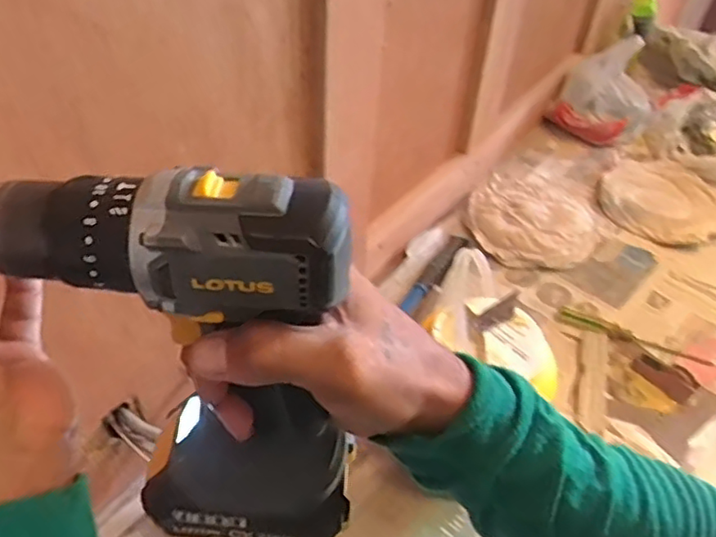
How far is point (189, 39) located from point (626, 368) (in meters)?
0.693

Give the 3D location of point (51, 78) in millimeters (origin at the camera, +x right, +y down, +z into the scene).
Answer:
(-217, -135, 422)

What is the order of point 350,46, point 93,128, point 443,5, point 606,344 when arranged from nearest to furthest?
point 93,128, point 350,46, point 443,5, point 606,344

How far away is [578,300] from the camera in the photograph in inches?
37.66

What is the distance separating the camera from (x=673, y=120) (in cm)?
115.9

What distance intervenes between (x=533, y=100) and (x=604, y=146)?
0.157 metres

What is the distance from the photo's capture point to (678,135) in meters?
1.149

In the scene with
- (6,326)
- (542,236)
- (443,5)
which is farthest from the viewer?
(542,236)

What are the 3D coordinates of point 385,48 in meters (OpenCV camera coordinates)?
(0.033, -0.262, 0.738)

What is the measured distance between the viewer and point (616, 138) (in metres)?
1.215

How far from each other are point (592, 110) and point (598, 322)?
0.504m

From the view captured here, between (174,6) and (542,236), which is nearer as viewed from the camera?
(174,6)

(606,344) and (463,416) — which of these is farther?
(606,344)

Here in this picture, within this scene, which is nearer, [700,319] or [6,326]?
[6,326]

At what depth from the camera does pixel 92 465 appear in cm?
67.8

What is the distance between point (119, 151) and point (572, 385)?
64.8 centimetres

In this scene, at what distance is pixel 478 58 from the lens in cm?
97.5

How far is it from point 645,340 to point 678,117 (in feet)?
1.624

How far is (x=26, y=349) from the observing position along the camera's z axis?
296 mm

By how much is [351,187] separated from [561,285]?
374 mm

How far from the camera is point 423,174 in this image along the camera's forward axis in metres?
1.019

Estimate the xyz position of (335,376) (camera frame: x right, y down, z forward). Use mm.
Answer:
(-10, 43, 254)

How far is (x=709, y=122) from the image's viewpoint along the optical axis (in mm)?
1132
